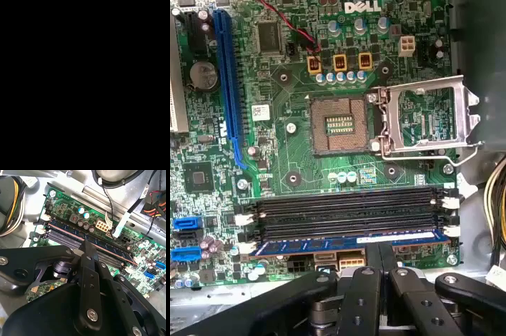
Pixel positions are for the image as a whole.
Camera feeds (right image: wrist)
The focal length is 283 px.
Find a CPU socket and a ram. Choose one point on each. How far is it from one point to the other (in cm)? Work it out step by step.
CPU socket: pixel (338, 125), depth ≈ 21.1 cm
Ram: pixel (351, 243), depth ≈ 19.4 cm
Offset in the image plane ≈ 8.4 cm
Depth offset = 21.1 - 19.4 = 1.7 cm
Total distance = sqrt(offset in the image plane^2 + depth offset^2) = sqrt(8.4^2 + 1.7^2) = 8.6 cm
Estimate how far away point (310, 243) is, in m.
0.201
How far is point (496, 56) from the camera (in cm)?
16.1
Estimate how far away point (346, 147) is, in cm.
21.1
